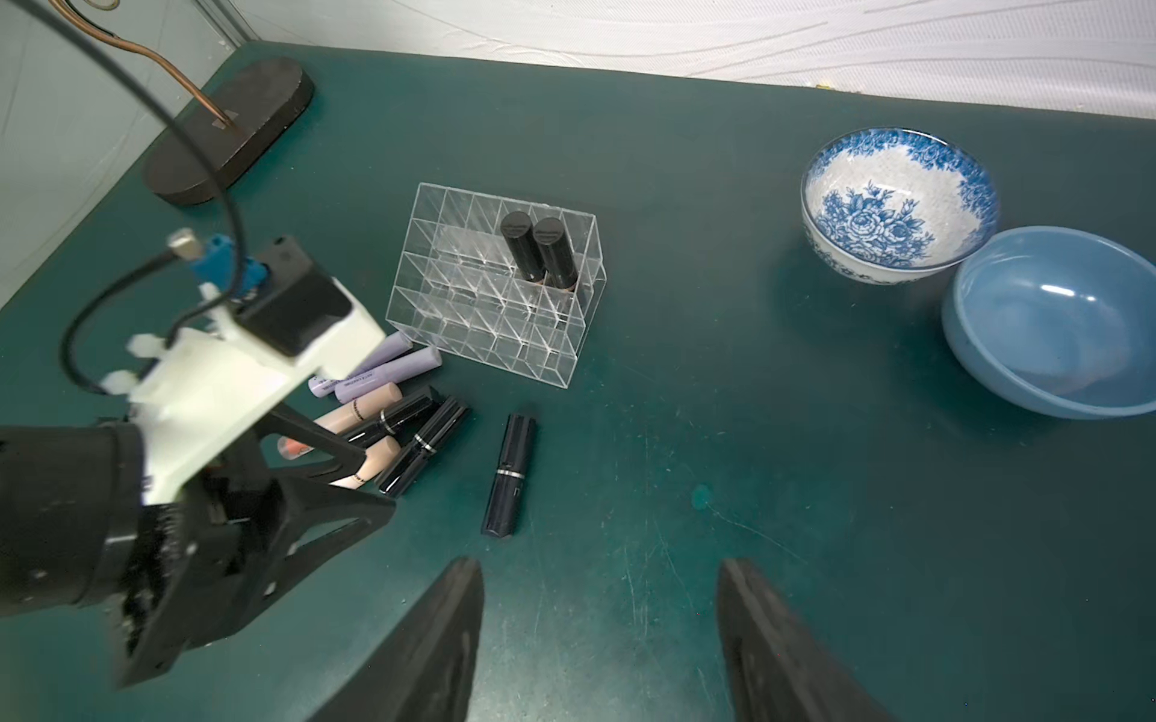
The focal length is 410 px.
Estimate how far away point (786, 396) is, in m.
0.290
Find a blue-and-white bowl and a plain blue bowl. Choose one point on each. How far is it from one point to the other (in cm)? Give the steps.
Blue-and-white bowl: at (901, 204), depth ~ 31.4 cm
Plain blue bowl: at (1049, 307), depth ~ 28.0 cm
Difference in the image plane ~ 11.1 cm
Depth difference = 31.4 - 28.0 = 3.4 cm
Total distance = sqrt(difference in the image plane**2 + depth difference**2) = sqrt(11.1**2 + 3.4**2) = 11.6 cm
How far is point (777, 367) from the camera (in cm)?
29.9
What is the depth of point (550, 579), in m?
0.263
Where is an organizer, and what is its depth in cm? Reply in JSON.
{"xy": [515, 342], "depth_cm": 33.5}
